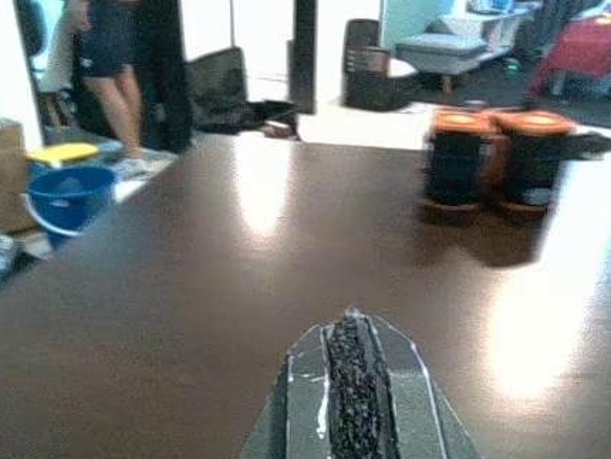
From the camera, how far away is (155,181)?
57.9 cm

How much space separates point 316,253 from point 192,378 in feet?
0.540

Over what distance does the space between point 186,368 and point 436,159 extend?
0.294m

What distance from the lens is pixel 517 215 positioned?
1.645 feet

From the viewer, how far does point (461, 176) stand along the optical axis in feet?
1.647

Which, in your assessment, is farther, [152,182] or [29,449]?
[152,182]

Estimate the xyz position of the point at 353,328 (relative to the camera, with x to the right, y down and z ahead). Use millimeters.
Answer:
(8, 17, 100)

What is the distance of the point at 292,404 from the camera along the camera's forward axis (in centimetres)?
8.0

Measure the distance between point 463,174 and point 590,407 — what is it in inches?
10.13

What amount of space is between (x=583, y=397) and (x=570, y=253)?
17.2 cm

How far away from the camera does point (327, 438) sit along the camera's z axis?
73 millimetres

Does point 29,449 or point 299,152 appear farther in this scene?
point 299,152

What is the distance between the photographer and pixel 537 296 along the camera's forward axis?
1.245ft

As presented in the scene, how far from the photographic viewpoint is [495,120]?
51.3 cm

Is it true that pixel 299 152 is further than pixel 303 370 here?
Yes

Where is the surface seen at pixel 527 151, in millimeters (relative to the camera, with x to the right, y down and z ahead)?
(187, -65, 500)

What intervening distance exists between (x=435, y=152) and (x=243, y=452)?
1.473 ft

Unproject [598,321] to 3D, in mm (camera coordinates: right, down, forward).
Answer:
(177, 56, 352)

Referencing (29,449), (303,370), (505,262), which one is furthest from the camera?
(505,262)

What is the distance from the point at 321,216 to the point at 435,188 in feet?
0.333

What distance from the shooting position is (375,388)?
83 millimetres

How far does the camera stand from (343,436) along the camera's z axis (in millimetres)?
75

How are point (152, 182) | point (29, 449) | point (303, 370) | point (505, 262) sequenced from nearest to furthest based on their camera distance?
1. point (303, 370)
2. point (29, 449)
3. point (505, 262)
4. point (152, 182)
